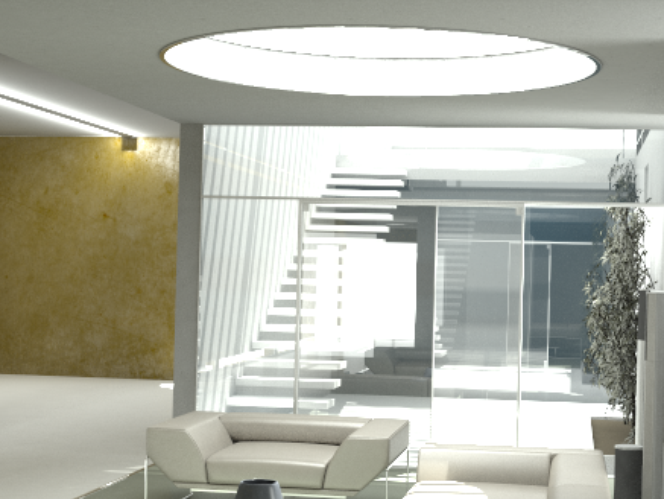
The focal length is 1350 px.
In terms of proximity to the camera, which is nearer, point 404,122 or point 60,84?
point 404,122

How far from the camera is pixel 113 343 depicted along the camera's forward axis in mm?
18515

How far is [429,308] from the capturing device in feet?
34.6

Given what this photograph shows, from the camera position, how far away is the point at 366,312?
10641 mm

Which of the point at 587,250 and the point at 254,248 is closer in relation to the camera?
the point at 254,248

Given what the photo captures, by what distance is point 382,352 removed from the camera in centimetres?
1062

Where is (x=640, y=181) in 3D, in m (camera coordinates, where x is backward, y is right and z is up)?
(-10.33, 2.38, 0.52)

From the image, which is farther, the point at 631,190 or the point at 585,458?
the point at 631,190

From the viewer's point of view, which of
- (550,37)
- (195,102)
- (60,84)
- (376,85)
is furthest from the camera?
(60,84)

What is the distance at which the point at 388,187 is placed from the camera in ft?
35.0

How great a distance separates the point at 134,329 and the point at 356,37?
1084 centimetres

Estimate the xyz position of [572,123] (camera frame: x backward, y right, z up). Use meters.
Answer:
(-10.21, 1.83, 0.95)

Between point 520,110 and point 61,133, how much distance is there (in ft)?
33.3

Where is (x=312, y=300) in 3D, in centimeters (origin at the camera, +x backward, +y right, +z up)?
(-1073, -15, -41)

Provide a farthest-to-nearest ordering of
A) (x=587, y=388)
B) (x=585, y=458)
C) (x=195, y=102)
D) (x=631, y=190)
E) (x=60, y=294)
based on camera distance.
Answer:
(x=60, y=294) → (x=587, y=388) → (x=631, y=190) → (x=195, y=102) → (x=585, y=458)

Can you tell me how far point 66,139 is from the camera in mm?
18696

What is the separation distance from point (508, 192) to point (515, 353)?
126 centimetres

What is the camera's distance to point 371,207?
10654 millimetres

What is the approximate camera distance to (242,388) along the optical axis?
10.8 metres

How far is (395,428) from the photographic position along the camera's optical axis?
832cm

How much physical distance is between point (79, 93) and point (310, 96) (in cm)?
558

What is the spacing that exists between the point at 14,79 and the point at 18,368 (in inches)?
261

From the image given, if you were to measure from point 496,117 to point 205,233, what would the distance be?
2.58 metres
